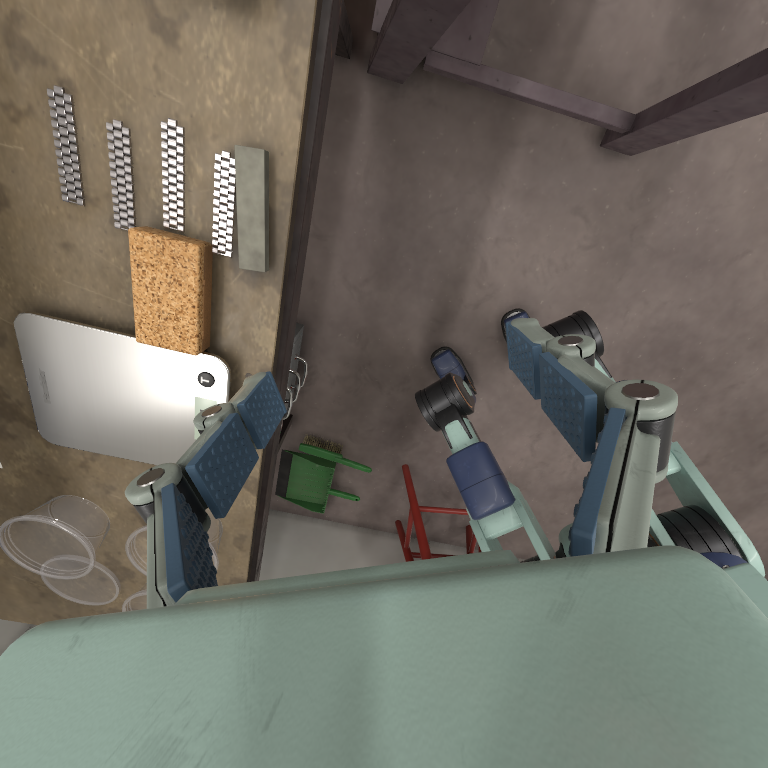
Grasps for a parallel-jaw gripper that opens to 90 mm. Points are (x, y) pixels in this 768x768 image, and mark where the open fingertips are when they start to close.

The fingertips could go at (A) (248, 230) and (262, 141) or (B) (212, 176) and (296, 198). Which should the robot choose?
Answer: B

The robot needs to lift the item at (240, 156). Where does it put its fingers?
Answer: [[229, 208], [281, 216]]

